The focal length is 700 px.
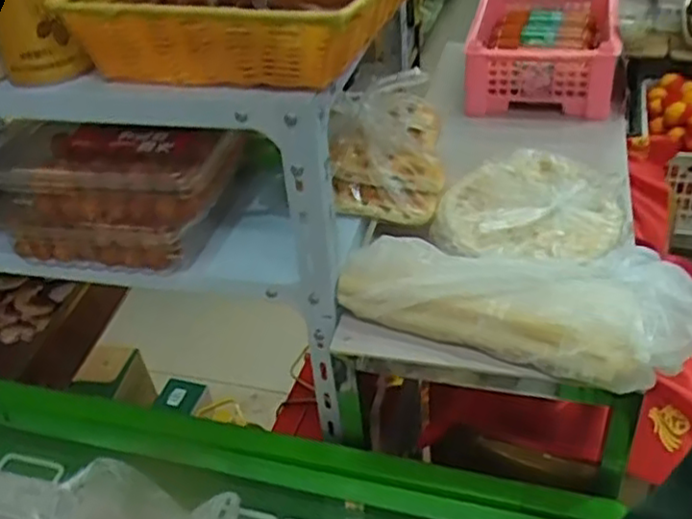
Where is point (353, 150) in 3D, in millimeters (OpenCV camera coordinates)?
(8, -122, 782)

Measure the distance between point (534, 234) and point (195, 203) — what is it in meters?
0.338

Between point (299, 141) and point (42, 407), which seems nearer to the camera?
point (299, 141)

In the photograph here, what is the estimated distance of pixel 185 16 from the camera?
1.807 ft

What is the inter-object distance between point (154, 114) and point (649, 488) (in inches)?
25.33

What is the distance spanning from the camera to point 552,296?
643 mm

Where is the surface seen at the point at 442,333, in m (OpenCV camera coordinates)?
(0.093, 0.072, 0.671)

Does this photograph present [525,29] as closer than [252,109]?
No

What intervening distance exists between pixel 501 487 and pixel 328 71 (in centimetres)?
44.7

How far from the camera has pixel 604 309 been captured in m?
0.623

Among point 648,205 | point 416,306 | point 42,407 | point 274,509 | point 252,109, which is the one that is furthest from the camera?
point 648,205

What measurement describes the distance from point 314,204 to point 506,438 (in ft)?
1.192

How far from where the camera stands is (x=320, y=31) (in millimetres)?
519

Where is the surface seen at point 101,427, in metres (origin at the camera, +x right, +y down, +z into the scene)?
(-0.285, 0.196, 0.814)

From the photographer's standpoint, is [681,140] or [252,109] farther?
[681,140]

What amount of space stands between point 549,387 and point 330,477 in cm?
25.2

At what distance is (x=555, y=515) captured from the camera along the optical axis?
0.694m

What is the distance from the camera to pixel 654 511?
12.24 inches

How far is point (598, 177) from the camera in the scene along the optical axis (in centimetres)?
74.6

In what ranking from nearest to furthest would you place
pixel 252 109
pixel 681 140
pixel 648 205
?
pixel 252 109 → pixel 648 205 → pixel 681 140

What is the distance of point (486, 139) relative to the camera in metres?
1.004

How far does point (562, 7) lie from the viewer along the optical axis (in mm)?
1027

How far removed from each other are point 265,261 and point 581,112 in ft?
1.708
